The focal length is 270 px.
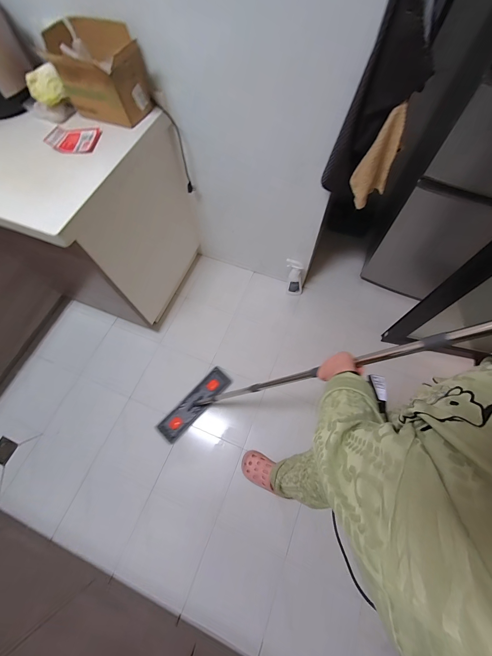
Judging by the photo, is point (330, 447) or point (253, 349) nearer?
point (330, 447)

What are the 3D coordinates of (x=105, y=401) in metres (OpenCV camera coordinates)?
(-0.713, 0.372, 1.342)

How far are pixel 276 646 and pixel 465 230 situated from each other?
1.955m

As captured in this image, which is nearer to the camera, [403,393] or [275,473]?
[275,473]

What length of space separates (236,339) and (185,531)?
2.926 ft

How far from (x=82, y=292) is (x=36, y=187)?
0.445m

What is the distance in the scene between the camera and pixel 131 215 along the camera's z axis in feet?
3.805

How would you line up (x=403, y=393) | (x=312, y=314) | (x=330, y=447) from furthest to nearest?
(x=312, y=314) → (x=403, y=393) → (x=330, y=447)

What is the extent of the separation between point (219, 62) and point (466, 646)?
1.111m

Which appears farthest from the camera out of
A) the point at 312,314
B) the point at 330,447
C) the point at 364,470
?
the point at 312,314

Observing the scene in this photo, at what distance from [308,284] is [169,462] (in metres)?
1.188

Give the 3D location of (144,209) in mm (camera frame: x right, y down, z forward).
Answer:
(-446, -518, 1164)

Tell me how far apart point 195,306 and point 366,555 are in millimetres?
1435

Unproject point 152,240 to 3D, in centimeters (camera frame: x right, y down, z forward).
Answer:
(-44.7, -41.8, 127.2)

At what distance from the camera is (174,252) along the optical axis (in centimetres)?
135.9

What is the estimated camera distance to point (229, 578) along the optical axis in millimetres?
1052

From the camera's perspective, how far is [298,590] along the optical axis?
3.344 ft

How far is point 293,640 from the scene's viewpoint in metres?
0.968

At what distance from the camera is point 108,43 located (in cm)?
76.3

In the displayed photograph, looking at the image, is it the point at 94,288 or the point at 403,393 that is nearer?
the point at 94,288

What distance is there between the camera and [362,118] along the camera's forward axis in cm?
69.3

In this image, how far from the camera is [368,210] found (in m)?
1.630

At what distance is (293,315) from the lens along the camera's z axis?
1526 mm
